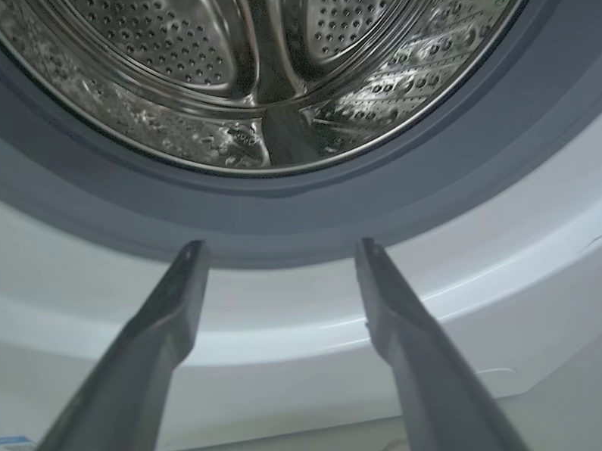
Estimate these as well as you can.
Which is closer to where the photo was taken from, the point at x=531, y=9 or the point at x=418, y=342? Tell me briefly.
The point at x=418, y=342, by the look of it.
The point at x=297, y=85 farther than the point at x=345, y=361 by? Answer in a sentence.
I'd say 24.9 cm.
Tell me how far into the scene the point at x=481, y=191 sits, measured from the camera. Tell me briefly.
Roughly 21.9 cm.
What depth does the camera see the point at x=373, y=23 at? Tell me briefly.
51.1 cm from the camera.
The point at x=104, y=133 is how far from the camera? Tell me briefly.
24.1 cm.
